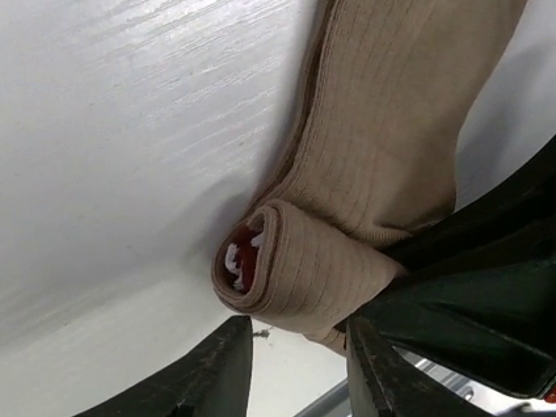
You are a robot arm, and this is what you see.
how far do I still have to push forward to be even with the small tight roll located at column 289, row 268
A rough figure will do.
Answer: 2 centimeters.
